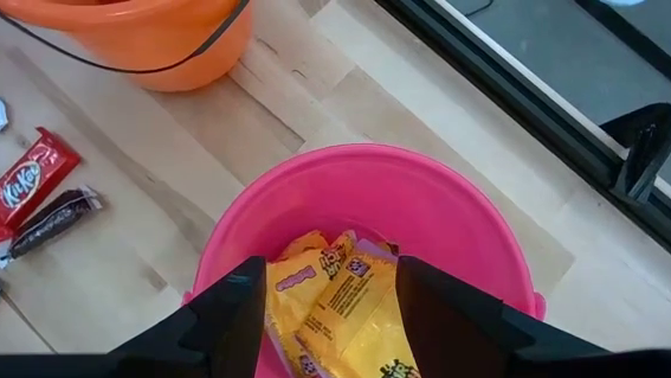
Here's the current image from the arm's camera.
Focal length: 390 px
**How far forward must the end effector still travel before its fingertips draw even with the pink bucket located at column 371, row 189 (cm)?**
Approx. 10.0 cm.

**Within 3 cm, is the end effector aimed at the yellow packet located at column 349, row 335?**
No.

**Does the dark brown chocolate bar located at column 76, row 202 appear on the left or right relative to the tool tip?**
Looks like left.

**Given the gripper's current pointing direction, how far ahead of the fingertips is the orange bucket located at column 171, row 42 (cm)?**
The orange bucket located at column 171, row 42 is 11.4 cm ahead.

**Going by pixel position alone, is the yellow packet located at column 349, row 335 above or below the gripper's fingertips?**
In the picture, the yellow packet located at column 349, row 335 is below the gripper's fingertips.

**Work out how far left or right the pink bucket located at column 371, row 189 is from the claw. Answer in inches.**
Estimate: 0.9 in right.

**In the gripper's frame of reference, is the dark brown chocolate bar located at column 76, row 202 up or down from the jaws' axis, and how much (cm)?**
Shift 3.2 cm down.

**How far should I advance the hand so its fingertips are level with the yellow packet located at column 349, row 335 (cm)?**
7.5 cm or so.

